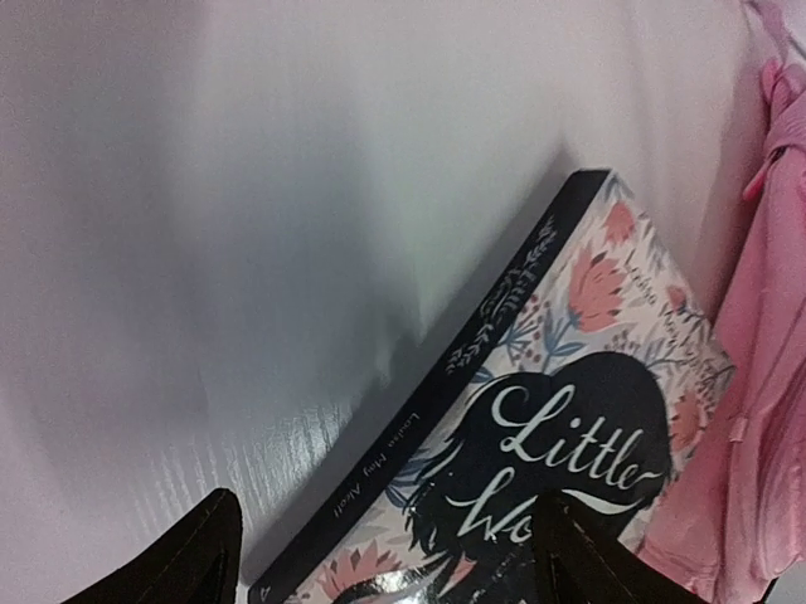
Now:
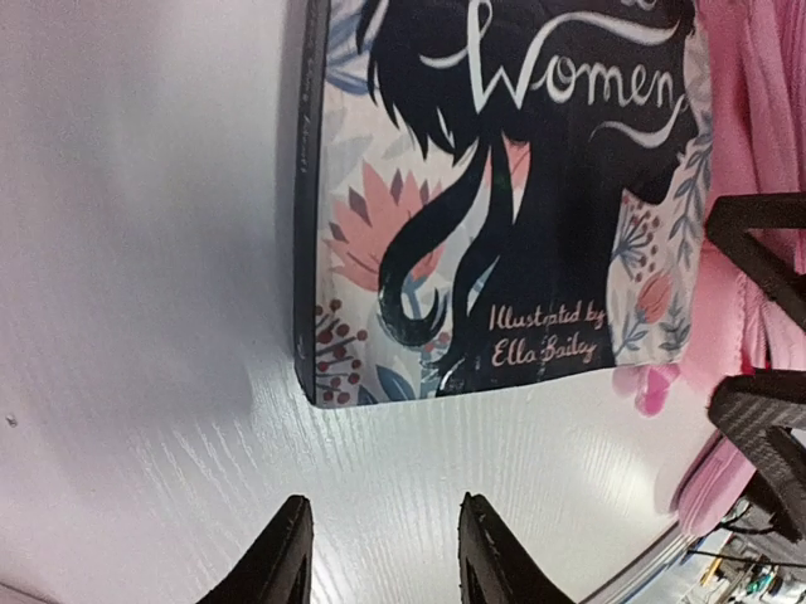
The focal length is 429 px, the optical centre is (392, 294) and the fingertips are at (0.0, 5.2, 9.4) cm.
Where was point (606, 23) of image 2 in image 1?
[584, 497]
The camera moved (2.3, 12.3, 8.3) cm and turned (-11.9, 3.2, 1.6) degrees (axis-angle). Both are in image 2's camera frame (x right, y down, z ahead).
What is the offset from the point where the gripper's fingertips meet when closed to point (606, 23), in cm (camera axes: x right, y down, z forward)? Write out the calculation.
In image 1: (584, 497)
Lens distortion: too large to triangulate
Estimated depth ≈ 9.2 cm
Right of the camera ≈ 5.9 cm
Down from the camera ≈ -7.5 cm
From the fingertips = (right, down, depth) − fingertips = (5.9, -7.5, 9.2) − (0.0, 5.2, 9.4) = (5.9, -12.7, -0.2) cm
Between the fingers? no
